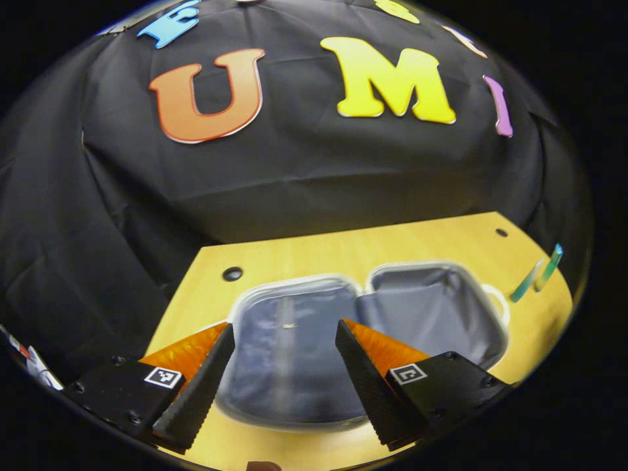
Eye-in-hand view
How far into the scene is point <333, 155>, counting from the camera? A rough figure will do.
45 cm
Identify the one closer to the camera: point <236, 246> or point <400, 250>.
Point <400, 250>
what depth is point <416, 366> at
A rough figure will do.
7 cm
